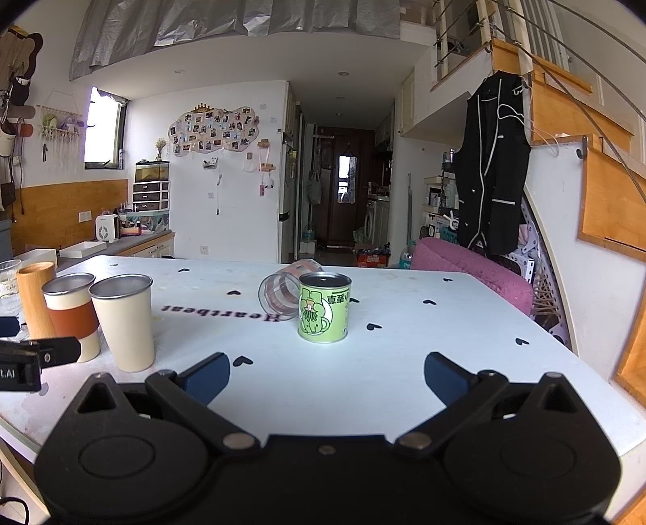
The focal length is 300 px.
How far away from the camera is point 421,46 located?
136.9 cm

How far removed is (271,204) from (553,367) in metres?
2.476

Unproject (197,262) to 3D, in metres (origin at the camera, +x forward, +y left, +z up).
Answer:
(0.749, 0.354, 0.049)

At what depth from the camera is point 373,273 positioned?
2.399 feet

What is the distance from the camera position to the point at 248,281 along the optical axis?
0.627m

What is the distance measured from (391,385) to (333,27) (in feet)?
5.996

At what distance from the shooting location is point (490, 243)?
33.71 inches

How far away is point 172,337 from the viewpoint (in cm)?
37.5

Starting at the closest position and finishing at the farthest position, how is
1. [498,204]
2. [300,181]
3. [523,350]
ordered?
[523,350] → [498,204] → [300,181]

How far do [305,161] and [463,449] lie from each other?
425.3cm

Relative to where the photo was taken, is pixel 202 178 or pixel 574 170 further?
pixel 202 178

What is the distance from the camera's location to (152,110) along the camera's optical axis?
2.210 metres

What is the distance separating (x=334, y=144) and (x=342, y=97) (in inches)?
62.12

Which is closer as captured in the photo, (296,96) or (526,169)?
(526,169)

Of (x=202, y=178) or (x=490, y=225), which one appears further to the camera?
(x=202, y=178)

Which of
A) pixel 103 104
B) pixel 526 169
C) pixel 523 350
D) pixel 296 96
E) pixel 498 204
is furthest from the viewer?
pixel 296 96

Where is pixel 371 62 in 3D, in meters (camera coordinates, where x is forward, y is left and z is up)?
(1.730, -0.301, 1.561)

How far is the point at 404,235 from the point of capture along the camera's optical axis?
8.270 feet

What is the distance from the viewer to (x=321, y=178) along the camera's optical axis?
435.2 cm

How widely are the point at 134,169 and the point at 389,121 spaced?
2.828 meters

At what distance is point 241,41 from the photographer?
1.403 metres

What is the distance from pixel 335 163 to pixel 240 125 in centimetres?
221.4

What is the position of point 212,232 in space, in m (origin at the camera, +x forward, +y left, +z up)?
(2.582, 1.067, 0.443)
